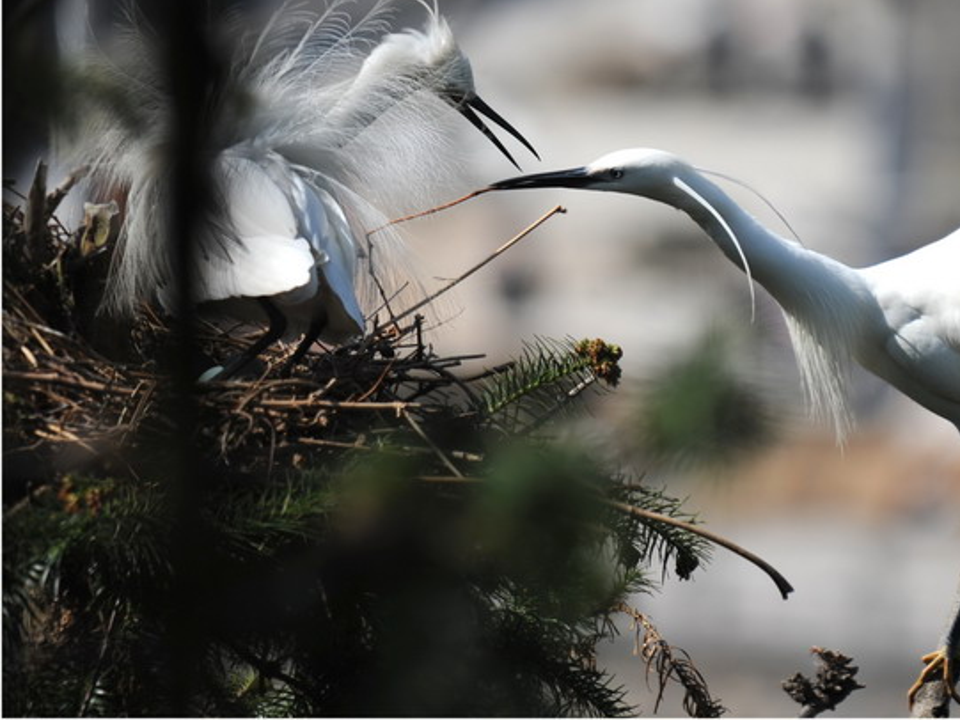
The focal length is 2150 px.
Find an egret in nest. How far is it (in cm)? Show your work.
Location: (288, 160)
Opposite edges: (107, 288), (458, 50)
Span in pixels = √((458 − 107)² + (288 − 50)²) = 424 px
Actual span ≈ 35.0 cm
Distance = focal length × actual span ÷ span in pixels = 2150 × 35.0 ÷ 424 = 177.5 cm
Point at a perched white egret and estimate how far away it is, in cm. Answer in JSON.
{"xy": [943, 298], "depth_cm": 188.4}
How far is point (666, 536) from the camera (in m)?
1.42
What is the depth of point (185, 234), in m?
0.93
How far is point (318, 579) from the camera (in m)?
1.26
